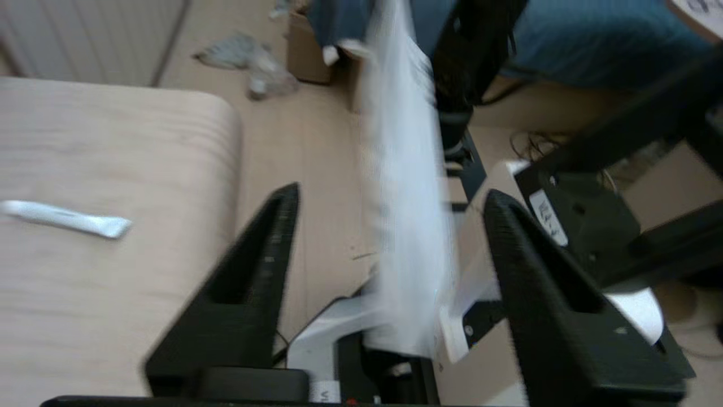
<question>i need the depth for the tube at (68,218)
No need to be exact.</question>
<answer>24 cm</answer>
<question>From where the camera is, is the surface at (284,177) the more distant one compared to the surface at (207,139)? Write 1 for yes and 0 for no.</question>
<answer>1</answer>
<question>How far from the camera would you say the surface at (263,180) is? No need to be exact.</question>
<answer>126 cm</answer>
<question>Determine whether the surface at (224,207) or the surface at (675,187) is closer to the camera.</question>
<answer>the surface at (224,207)</answer>
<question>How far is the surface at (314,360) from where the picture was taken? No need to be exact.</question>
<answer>71 cm</answer>
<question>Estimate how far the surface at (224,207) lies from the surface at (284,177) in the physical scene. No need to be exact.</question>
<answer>98 cm</answer>
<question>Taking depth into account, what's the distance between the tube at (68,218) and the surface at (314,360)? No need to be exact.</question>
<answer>56 cm</answer>
